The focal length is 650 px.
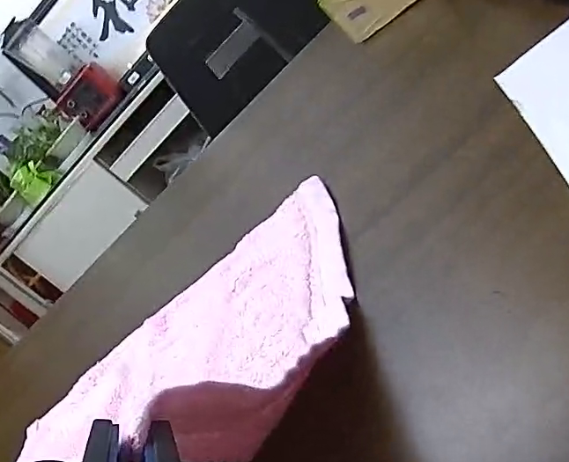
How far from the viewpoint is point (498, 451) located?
0.180 metres

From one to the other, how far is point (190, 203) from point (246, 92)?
752 millimetres

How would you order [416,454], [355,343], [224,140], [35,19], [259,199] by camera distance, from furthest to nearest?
[35,19], [224,140], [259,199], [355,343], [416,454]

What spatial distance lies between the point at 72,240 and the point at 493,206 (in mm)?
1755

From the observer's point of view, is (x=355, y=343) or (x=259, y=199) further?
(x=259, y=199)

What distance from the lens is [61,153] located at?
193.3 cm

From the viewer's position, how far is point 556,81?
290 millimetres

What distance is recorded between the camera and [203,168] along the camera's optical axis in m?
0.755

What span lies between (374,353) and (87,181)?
1.662m

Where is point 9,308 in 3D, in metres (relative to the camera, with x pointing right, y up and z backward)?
(-0.895, -0.250, -2.004)

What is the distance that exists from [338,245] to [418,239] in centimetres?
5.2

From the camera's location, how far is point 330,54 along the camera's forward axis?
2.161 ft

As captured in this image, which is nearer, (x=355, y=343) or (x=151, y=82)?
(x=355, y=343)

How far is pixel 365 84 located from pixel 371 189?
0.554 ft

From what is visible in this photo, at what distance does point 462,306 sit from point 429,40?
0.930 ft

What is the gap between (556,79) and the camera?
0.956 ft

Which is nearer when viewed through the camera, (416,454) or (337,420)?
(416,454)

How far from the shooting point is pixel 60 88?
204.5 cm

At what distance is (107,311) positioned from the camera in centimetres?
64.4

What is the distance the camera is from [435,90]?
397mm

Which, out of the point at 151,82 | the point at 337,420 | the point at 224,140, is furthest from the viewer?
the point at 151,82

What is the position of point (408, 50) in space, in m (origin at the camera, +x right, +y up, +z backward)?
(0.098, 0.137, -0.485)

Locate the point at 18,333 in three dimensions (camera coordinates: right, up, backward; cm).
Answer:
(-82.9, -31.8, -192.0)
